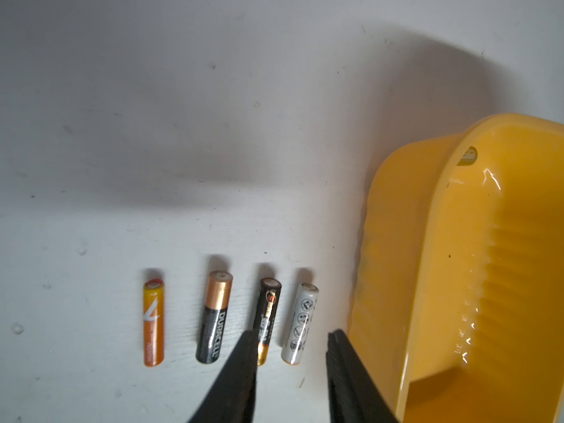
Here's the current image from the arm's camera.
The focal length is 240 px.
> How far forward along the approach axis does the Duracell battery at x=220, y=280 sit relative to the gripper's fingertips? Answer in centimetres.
4.2 cm.
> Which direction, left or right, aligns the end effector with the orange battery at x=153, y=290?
Left.
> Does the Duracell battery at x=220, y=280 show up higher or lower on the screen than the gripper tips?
Higher.
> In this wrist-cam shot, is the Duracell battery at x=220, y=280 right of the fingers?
No.
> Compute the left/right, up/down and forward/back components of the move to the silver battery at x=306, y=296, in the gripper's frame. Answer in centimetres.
0.7 cm to the right, then 3.3 cm down, then 5.2 cm forward.
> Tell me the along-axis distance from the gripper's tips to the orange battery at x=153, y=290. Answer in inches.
1.3 in.
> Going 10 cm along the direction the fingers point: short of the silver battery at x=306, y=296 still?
No.
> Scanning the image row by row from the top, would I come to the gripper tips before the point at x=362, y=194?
No.
